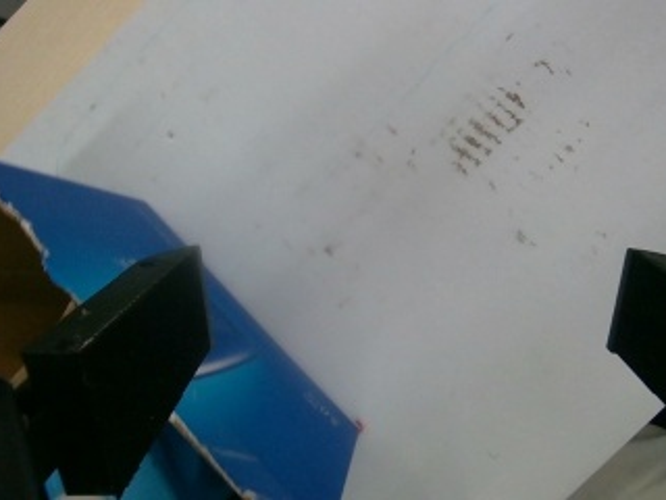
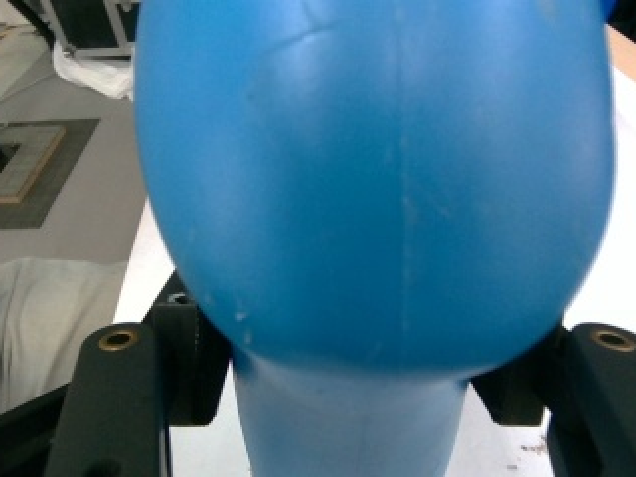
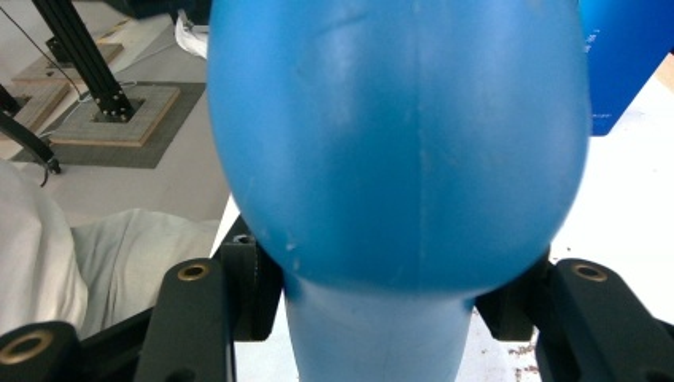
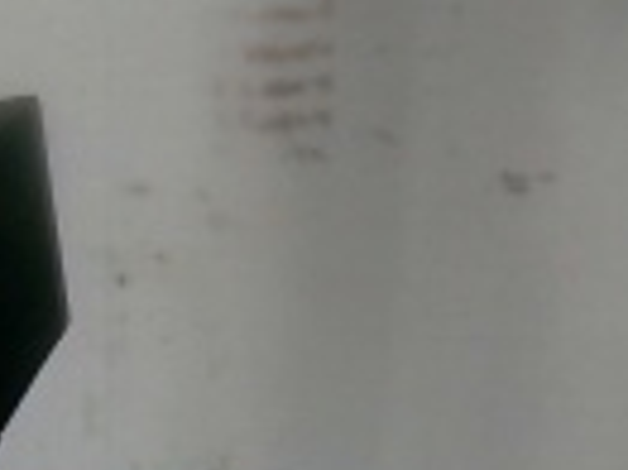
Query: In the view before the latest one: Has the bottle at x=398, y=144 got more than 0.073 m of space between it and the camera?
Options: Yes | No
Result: No
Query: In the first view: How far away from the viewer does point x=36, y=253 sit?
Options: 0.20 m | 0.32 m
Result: 0.32 m
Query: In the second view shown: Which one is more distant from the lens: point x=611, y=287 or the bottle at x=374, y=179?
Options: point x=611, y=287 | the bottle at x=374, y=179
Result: point x=611, y=287
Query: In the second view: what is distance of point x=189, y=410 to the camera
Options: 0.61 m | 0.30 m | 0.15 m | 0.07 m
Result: 0.07 m
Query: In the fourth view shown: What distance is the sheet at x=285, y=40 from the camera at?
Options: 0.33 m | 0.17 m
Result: 0.33 m
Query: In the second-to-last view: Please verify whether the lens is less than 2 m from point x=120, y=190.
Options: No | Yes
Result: Yes
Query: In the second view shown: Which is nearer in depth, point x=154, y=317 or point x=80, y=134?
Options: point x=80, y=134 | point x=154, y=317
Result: point x=154, y=317
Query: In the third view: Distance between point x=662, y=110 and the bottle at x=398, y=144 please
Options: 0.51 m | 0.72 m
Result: 0.51 m
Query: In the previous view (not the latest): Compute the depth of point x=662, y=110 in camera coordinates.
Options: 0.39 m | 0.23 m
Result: 0.39 m
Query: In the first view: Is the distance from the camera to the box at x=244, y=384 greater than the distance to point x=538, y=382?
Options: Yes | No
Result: No
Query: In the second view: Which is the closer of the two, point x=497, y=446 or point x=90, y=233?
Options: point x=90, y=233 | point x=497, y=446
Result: point x=497, y=446
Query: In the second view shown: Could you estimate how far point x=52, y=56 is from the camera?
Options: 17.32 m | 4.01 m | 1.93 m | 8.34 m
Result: 1.93 m
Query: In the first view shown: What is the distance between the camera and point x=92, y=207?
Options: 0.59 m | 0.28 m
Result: 0.28 m
